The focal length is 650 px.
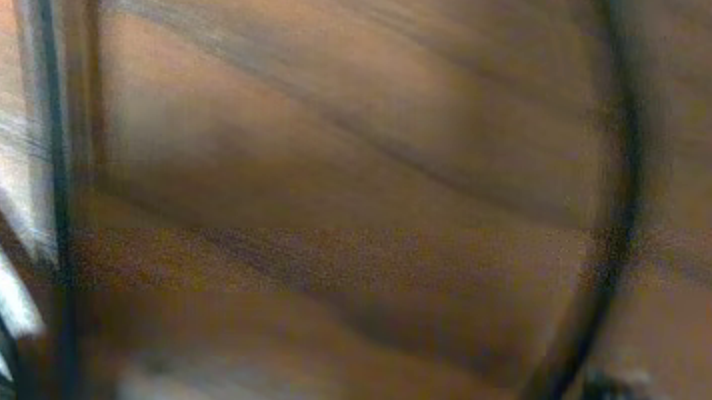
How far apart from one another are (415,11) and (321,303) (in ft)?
0.149

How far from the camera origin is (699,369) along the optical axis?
4.41 inches

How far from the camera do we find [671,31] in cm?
10.4

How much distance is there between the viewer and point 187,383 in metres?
0.096

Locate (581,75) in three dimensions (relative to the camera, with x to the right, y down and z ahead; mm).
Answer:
(34, -19, 102)

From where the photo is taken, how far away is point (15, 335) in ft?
0.298

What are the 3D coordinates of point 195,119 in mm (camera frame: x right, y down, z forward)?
(-23, -12, 92)

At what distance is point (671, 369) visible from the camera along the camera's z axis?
0.111 metres

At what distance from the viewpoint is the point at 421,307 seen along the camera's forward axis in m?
0.102

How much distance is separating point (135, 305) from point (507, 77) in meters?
0.065

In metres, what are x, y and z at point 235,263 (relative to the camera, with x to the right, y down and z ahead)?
(-0.018, 0.009, 0.096)

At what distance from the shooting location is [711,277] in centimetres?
11.0

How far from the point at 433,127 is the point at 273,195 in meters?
0.026

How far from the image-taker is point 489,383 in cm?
10.6

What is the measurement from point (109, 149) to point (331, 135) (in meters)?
0.032

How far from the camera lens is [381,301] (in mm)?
101

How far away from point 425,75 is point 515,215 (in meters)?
0.026

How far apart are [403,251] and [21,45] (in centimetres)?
6.3
